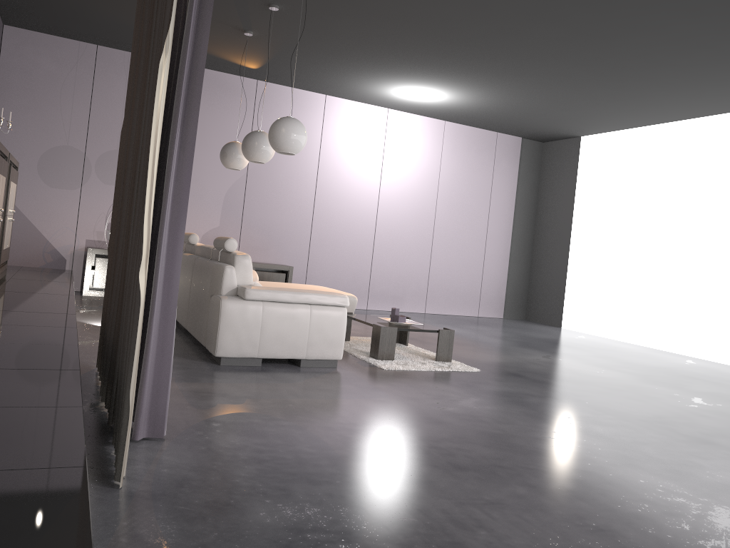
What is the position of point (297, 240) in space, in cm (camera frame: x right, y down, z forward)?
(-94, -4, 883)

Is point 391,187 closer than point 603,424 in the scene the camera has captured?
No

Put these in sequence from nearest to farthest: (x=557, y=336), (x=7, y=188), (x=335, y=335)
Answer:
(x=335, y=335) → (x=7, y=188) → (x=557, y=336)

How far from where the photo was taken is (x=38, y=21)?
699 cm

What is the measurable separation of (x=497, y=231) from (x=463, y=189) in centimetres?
95

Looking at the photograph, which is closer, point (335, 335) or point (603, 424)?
point (603, 424)

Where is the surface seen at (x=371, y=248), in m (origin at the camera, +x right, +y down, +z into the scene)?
(0.09, 0.09, 9.33)

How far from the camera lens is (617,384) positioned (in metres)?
5.15

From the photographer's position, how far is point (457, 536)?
1999mm

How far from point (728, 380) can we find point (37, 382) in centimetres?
611

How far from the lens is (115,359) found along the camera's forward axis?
285 centimetres

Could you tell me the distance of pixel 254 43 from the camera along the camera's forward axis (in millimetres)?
6930

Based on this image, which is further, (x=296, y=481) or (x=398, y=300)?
(x=398, y=300)

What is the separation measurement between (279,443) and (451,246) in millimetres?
7445

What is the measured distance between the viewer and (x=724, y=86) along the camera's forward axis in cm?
669

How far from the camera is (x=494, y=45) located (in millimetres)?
6181

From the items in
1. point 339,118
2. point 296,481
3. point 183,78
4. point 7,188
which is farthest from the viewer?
point 339,118

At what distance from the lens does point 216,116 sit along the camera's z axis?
27.2ft

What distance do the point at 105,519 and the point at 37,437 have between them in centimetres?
40

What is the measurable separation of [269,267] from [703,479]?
20.1ft

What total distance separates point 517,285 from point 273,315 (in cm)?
697

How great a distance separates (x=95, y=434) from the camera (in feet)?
8.51

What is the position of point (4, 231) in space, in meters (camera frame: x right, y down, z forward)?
(-3.17, -0.10, 5.55)
